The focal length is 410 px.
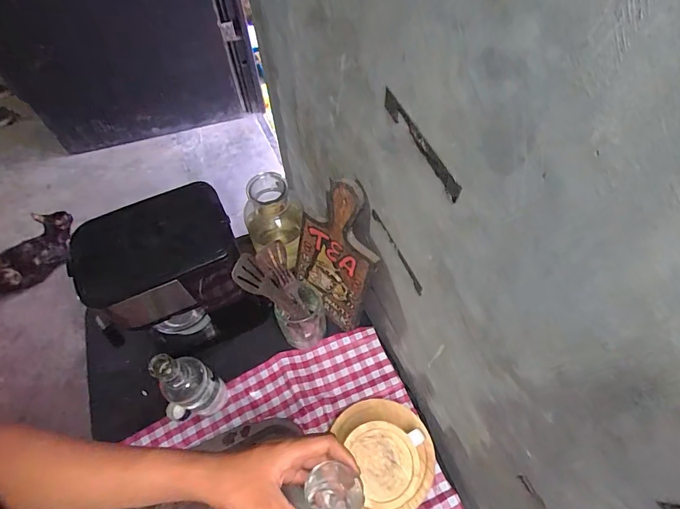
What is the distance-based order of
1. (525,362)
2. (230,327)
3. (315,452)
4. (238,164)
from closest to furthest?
(525,362) → (315,452) → (230,327) → (238,164)

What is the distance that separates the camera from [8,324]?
1.464 meters

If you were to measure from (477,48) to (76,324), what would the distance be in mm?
1672

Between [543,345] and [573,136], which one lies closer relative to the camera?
[573,136]

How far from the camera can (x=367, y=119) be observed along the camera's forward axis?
0.432 m

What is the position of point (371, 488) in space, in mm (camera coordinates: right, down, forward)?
(39, 294, 510)

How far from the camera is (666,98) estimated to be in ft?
0.490

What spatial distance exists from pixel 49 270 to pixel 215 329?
1.161 meters

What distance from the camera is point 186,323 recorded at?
0.675m

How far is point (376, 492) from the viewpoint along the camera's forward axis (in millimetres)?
505

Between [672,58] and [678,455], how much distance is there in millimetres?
192

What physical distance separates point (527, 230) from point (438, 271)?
0.521 feet

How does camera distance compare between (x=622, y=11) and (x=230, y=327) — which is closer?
(x=622, y=11)

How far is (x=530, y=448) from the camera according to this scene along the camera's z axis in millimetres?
360

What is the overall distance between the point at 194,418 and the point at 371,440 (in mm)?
290

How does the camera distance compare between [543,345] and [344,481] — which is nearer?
[543,345]

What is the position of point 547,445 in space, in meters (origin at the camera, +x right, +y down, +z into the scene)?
(0.168, 0.155, 0.330)

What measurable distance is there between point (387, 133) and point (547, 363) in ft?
0.788

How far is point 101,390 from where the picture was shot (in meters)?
0.646

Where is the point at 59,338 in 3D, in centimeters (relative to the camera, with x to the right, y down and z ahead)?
(-101.3, 30.4, 145.6)

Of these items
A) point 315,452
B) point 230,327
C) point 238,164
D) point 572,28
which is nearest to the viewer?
point 572,28

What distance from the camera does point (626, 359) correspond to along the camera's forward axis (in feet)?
0.711

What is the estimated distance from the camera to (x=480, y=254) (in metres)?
0.312
